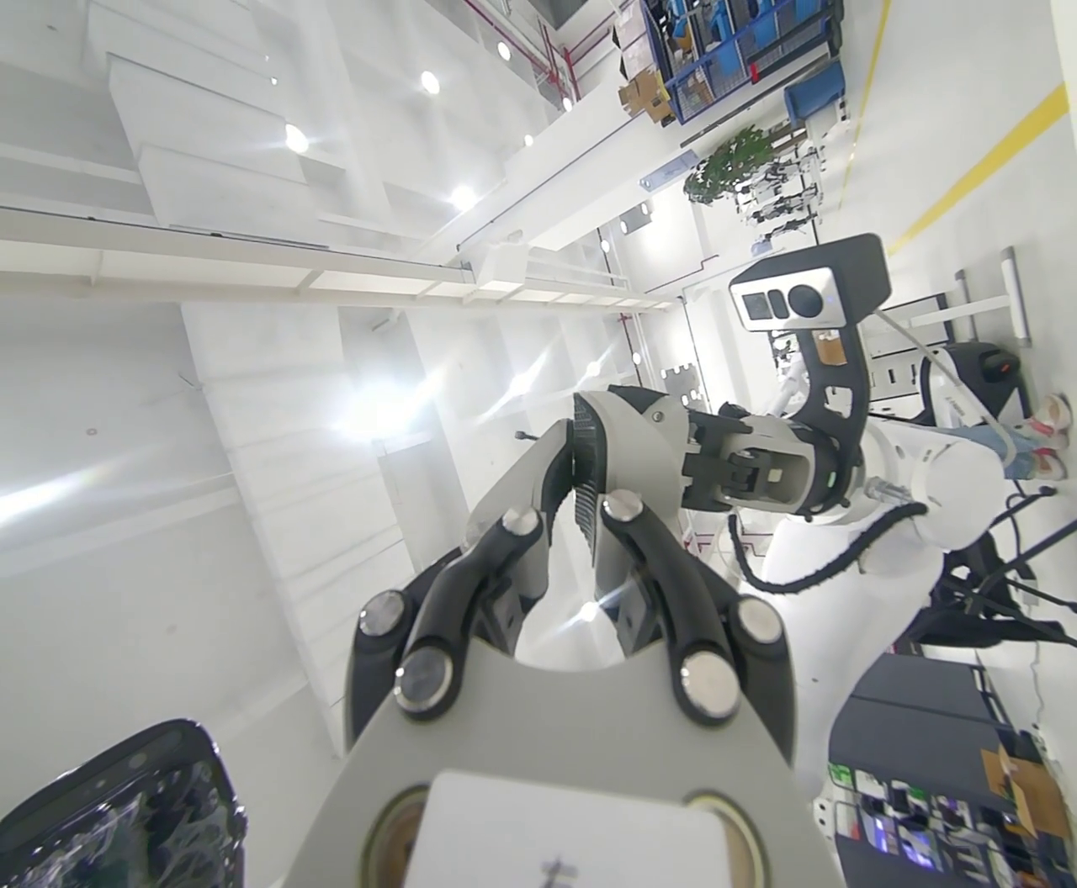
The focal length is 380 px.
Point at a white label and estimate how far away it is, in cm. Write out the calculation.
Location: (488, 831)
Opposite edges: (420, 829), (724, 829)
Apparent span = 724 − 420 = 304 px
Physical span ≈ 3.8 cm
Depth = focal length × physical span / apparent span = 380 × 3.8 / 304 = 4.8 cm
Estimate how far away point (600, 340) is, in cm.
716.8
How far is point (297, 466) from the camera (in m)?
3.666
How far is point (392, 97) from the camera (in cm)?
470.5
